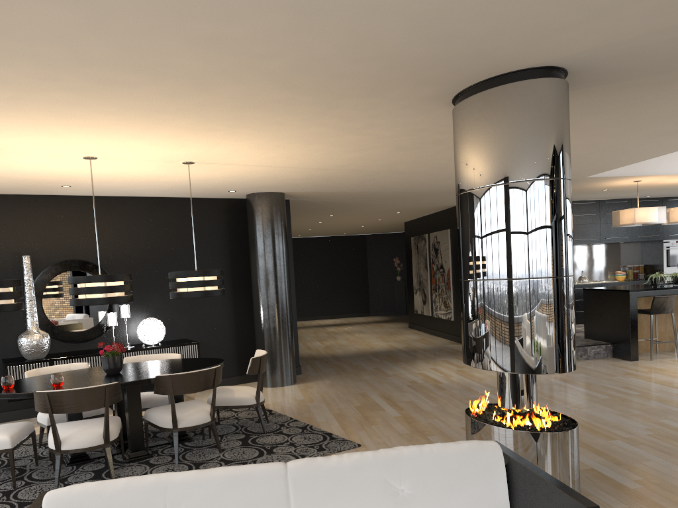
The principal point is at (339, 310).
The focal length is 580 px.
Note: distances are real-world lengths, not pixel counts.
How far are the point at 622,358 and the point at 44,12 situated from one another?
876 centimetres

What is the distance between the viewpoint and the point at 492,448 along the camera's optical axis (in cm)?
261

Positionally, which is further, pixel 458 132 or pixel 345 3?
pixel 458 132

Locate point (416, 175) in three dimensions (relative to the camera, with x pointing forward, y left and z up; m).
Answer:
(7.37, -0.98, 1.70)

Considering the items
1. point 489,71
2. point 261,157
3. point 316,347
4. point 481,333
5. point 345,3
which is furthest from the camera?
point 316,347

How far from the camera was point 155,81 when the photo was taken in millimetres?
3331

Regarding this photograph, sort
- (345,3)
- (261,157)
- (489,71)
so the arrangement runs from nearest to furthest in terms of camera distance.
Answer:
(345,3) → (489,71) → (261,157)

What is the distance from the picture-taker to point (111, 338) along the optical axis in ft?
25.2

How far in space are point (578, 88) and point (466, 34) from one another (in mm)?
1433

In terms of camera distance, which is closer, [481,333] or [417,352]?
[481,333]

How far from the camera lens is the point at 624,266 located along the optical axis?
12.8m

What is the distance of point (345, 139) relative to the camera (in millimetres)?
5115

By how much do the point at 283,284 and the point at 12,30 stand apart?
5.76m

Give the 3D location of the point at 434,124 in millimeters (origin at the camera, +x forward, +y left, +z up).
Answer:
(4742, -776, 1505)

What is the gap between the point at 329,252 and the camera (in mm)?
19263

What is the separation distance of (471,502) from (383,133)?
11.1 ft

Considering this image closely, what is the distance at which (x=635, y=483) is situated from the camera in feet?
13.4

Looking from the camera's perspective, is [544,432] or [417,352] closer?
[544,432]

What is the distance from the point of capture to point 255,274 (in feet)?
26.9

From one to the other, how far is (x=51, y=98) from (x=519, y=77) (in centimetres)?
283

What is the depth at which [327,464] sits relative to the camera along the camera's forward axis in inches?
97.7

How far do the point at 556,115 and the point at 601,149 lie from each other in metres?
3.25

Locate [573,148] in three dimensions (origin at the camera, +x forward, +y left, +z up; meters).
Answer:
(6.13, -2.45, 1.69)
